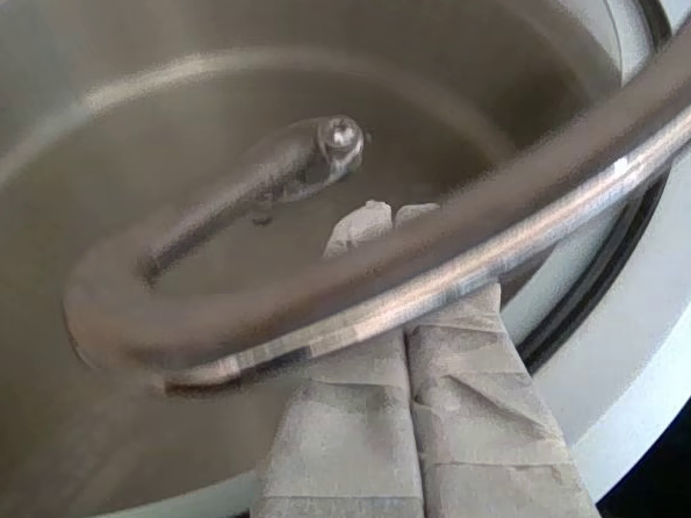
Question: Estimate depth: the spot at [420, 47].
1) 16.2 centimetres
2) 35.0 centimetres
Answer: 2

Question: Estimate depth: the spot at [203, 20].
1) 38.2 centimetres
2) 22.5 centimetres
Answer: 1

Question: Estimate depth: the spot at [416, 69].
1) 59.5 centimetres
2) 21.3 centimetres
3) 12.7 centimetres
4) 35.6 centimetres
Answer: 4

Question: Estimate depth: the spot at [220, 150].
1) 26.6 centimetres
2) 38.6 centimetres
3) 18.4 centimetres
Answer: 2

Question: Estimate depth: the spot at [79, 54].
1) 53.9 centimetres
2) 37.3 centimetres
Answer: 2

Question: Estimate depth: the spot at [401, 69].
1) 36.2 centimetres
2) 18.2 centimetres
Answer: 1

